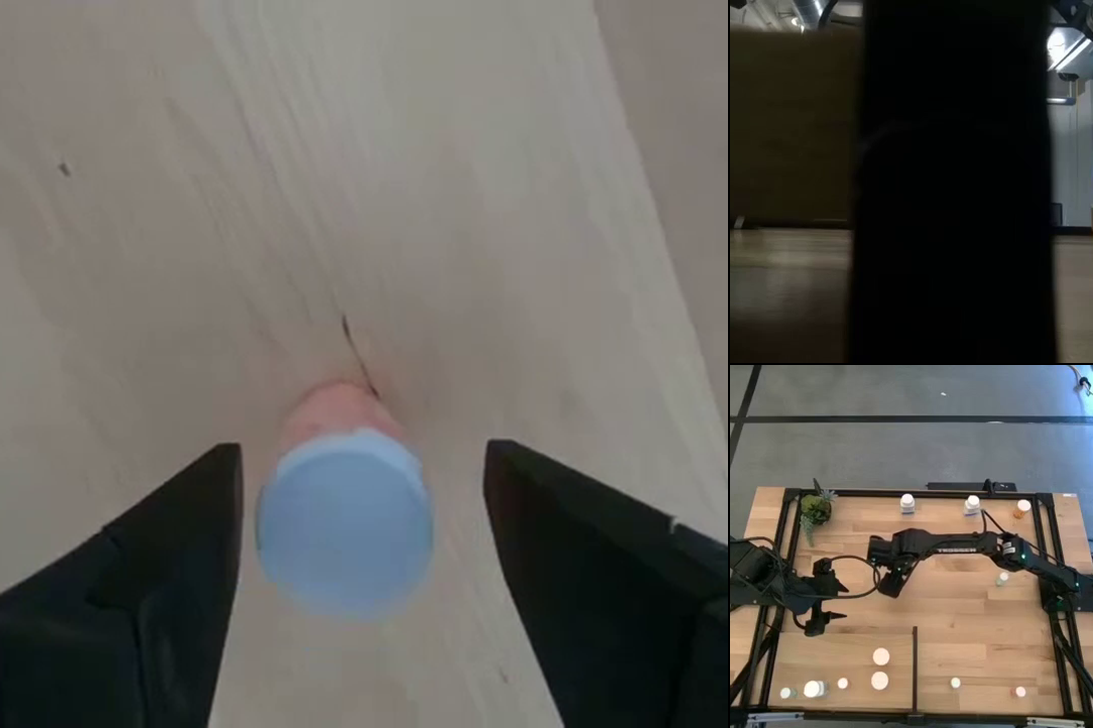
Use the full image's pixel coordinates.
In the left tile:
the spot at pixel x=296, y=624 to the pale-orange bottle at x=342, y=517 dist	0.082 meters
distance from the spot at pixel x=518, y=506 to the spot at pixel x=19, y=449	0.124 meters
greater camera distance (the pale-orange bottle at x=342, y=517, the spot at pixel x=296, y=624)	The spot at pixel x=296, y=624
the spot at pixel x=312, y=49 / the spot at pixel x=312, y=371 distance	0.073 meters
